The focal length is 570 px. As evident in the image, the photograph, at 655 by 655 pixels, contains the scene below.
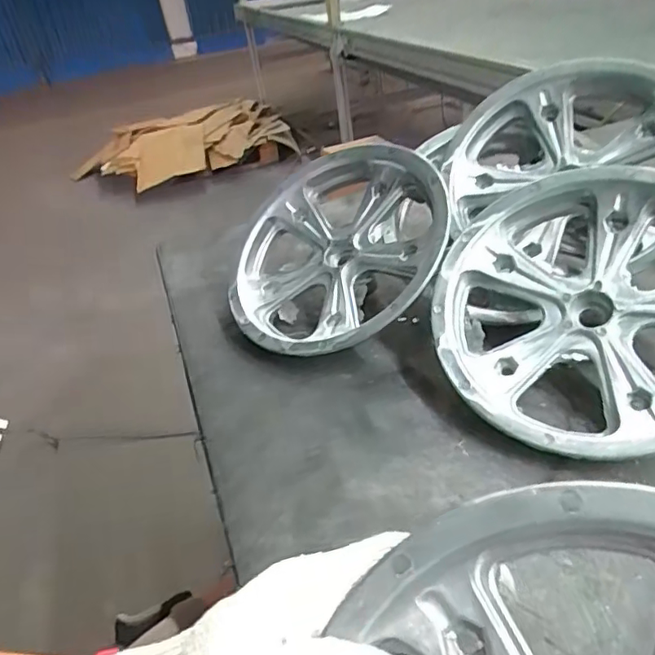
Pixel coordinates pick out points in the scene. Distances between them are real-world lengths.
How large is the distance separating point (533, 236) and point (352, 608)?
0.37m

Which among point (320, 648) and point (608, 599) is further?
point (608, 599)

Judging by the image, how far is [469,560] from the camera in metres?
0.21

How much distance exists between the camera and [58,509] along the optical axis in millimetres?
1631

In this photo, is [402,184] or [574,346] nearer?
[574,346]

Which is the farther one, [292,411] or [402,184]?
[402,184]

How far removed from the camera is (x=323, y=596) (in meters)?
0.21

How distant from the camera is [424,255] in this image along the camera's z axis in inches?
18.04

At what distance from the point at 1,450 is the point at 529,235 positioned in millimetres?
1572

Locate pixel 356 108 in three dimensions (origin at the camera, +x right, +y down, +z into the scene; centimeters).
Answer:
(13.4, -101.4, 266.2)

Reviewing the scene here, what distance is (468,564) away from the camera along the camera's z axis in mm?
210

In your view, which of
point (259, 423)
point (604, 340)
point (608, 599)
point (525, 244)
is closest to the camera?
point (608, 599)

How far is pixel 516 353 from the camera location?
41.2 cm

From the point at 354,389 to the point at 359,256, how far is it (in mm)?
128

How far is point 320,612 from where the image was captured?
0.21m

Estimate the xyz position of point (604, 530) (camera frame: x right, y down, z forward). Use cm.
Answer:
(9.8, 7.2, 20.3)

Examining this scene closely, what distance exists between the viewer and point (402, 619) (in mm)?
209

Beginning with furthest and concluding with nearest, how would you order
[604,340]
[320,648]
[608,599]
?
1. [604,340]
2. [608,599]
3. [320,648]

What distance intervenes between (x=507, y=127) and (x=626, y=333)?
0.813 feet

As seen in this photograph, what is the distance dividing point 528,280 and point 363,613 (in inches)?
11.85

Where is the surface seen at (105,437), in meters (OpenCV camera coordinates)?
(-0.607, 0.302, 1.571)

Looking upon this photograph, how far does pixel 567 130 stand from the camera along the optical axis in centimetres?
50.8

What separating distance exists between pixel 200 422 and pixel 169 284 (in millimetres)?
241
